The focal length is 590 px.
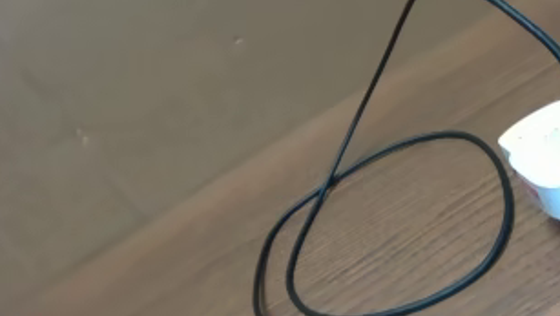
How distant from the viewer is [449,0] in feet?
1.972

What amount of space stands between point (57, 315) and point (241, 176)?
228 millimetres

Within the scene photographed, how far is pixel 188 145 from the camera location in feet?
2.092

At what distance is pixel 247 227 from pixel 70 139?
22.7cm

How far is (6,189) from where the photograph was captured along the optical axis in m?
0.637

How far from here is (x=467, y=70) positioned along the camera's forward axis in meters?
0.527

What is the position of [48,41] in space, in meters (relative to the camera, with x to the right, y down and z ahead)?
(-0.225, -0.114, 0.581)

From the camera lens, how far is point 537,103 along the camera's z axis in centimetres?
43.1

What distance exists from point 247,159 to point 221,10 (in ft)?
0.528

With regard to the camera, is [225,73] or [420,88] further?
[225,73]

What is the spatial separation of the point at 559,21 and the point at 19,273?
0.618 metres

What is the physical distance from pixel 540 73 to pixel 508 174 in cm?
11.8

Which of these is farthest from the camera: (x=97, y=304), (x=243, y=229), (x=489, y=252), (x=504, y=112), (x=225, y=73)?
(x=225, y=73)

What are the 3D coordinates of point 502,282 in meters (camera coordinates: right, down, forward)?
(0.122, 0.068, 0.320)

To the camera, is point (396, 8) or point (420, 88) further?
point (396, 8)

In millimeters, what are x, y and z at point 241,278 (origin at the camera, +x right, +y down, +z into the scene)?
(-29, 94, 468)

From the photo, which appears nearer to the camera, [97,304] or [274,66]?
[97,304]

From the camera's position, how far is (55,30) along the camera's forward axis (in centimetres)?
57.8

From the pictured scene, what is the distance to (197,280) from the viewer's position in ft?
1.645

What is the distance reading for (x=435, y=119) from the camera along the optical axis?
1.621 feet

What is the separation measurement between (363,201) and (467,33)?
239 millimetres

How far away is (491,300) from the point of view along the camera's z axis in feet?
1.033

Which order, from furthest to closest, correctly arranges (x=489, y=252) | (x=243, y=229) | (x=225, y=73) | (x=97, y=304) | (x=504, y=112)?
(x=225, y=73) → (x=97, y=304) → (x=243, y=229) → (x=504, y=112) → (x=489, y=252)
